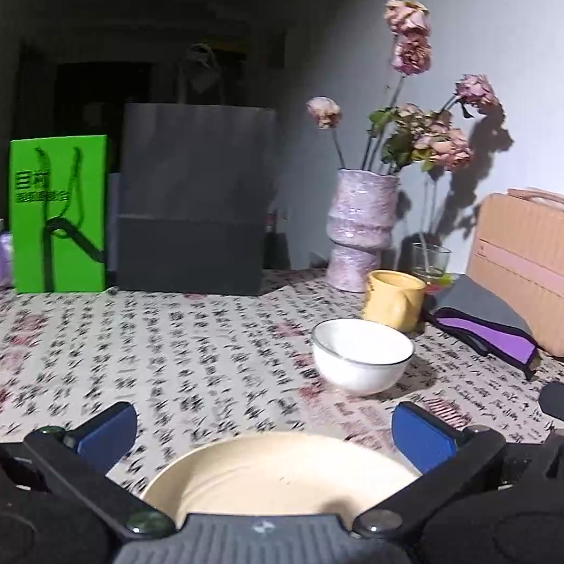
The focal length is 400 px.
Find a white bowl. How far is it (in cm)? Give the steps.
Position in the image: (363, 343)
Edges: (311, 333), (401, 375)
Apparent span = √((401 - 311)² + (375 - 333)²) = 99 px
True span ≈ 11.2 cm
Depth = focal length · true span / apparent span = 400 · 11.2 / 99 = 45.3 cm
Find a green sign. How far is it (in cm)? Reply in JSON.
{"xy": [57, 176], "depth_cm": 58.7}
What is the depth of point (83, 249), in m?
0.642
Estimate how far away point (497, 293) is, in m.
0.668
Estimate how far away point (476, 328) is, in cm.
56.4
